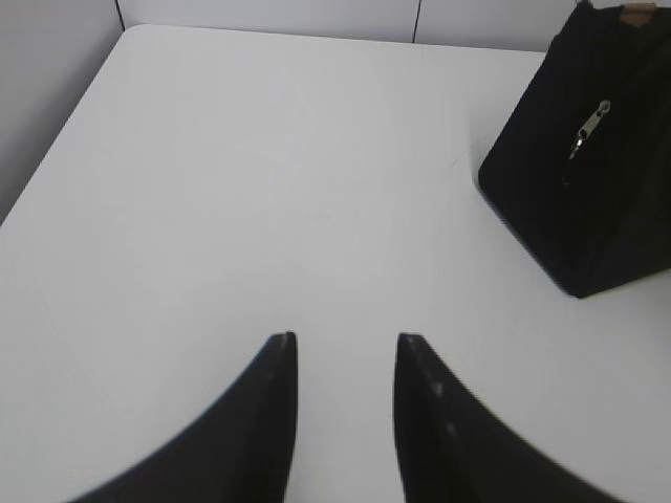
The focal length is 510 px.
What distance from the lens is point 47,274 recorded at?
38.1cm

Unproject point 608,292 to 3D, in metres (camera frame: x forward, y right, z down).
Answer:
(0.411, 0.214, 0.044)

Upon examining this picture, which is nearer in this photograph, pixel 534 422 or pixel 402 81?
pixel 534 422

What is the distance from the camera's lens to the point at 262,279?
0.394 m

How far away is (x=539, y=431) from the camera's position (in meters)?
0.328

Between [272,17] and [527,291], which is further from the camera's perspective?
[272,17]

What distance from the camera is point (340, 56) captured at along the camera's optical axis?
2.111 ft

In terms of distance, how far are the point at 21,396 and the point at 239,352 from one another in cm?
13.2

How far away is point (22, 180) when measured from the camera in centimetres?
48.9

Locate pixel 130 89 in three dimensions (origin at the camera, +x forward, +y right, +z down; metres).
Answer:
(0.556, -0.223, -0.158)

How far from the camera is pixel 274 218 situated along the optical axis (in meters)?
0.440

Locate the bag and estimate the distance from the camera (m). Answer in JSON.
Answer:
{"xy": [587, 189], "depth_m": 0.369}

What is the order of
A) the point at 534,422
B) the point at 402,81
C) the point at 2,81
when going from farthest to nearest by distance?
the point at 402,81 > the point at 2,81 > the point at 534,422

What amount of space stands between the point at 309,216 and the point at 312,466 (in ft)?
0.684

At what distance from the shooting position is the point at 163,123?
0.519m

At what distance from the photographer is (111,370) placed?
1.096ft

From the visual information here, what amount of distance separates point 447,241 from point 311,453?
20.9 centimetres

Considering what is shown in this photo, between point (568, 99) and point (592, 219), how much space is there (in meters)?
0.087
